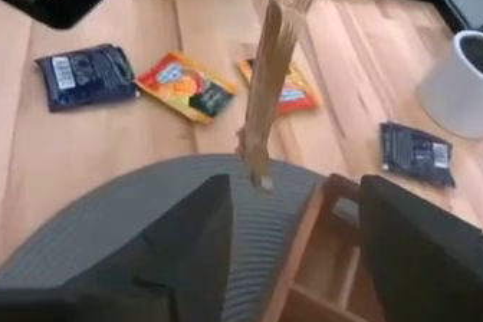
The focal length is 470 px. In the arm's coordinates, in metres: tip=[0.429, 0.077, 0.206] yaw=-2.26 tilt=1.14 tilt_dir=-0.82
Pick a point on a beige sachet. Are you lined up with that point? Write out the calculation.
Beige sachet: at (275, 55)
Where the gripper would land, going straight down: below the picture
Gap right in the picture ≈ -0.006 m
Gap up in the picture ≈ 0.045 m
Picture right, in the arm's axes = (cos(yaw), sin(yaw)) = (cos(-2.26), sin(-2.26)) = (-0.636, -0.772)
Picture up, in the arm's axes = (-sin(yaw), cos(yaw)) = (0.772, -0.636)
Move = gap right × picture right + gap up × picture up = -0.006 × (-0.636, -0.772) + 0.045 × (0.772, -0.636) = (0.039, -0.024) m
New position = tip + move = (0.429, 0.077) + (0.039, -0.024) = (0.468, 0.053) m
Distance to move = √(0.039² + (-0.024)²) = 0.046 m
Lined up (within 0.02 m)? 0.046 ≥ 0.02, so no
